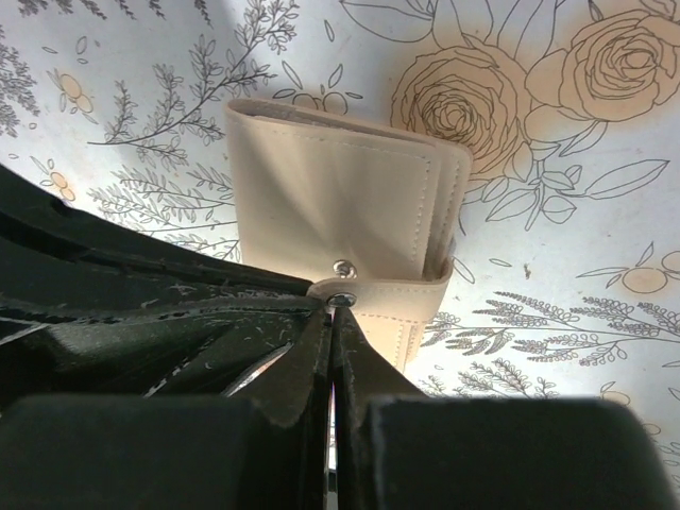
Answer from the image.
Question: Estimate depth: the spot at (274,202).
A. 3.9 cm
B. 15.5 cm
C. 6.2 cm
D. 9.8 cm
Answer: B. 15.5 cm

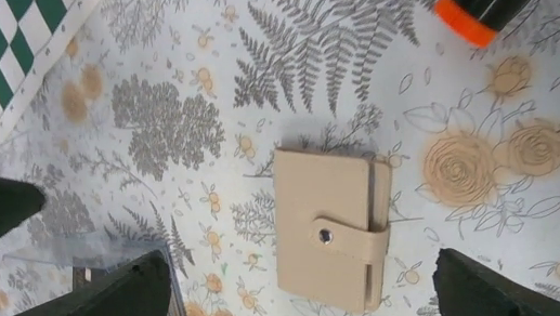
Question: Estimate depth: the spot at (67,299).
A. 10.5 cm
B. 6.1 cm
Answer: A. 10.5 cm

